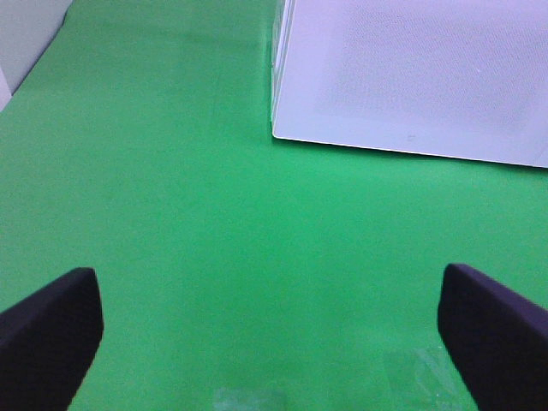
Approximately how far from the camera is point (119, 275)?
40.1cm

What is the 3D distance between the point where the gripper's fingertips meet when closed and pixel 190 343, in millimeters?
274

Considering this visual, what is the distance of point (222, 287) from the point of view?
40.2 centimetres

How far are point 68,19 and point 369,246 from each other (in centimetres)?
60.3

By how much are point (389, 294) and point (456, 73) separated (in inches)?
9.87

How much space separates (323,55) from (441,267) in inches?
10.00

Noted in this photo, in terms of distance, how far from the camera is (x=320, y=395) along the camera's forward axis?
0.347m

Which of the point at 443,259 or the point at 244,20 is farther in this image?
the point at 244,20

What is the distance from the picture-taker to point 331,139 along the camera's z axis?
53.2cm

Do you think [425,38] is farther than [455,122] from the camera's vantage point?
No

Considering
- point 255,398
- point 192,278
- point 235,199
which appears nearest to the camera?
point 255,398

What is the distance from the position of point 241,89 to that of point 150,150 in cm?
17.3

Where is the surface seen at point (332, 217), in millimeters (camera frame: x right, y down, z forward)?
(67, 35, 472)

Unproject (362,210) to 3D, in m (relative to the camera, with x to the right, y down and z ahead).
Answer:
(0.103, 0.027, 0.483)

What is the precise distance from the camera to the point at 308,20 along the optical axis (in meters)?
0.421

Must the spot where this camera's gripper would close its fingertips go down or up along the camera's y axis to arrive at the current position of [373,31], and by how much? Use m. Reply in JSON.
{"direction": "up", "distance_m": 0.189}

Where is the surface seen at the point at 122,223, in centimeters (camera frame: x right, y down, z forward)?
(-15.5, 3.8, 44.0)

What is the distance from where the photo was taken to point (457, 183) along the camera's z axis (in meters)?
0.529

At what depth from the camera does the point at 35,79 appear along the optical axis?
1.915ft

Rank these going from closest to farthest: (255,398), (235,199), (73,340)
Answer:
(73,340) < (255,398) < (235,199)

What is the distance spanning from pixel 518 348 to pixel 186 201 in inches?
15.98

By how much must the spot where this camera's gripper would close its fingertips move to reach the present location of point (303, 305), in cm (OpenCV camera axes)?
(2.9, 8.0, 27.7)

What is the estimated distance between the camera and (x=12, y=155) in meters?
0.487

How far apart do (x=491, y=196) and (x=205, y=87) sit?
0.403m

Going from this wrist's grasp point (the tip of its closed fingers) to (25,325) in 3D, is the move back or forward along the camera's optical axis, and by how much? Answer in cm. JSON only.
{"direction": "back", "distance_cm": 3.5}

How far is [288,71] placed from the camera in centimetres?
46.3

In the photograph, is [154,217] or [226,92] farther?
[226,92]
